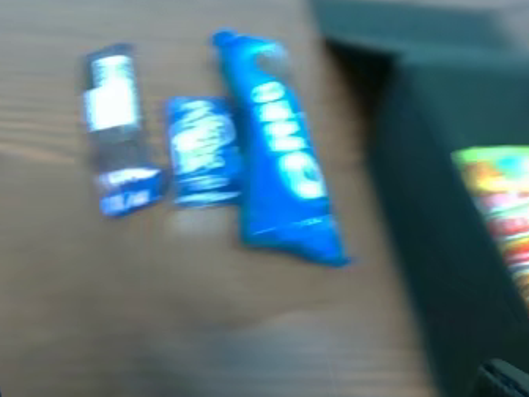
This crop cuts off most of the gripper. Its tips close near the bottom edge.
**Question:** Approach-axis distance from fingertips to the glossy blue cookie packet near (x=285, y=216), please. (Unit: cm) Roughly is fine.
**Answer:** Around 15 cm

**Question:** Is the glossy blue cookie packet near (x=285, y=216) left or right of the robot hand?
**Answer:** Right

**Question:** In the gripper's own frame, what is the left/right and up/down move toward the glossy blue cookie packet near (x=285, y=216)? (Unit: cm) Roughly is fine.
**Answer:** 3 cm to the right / 4 cm down

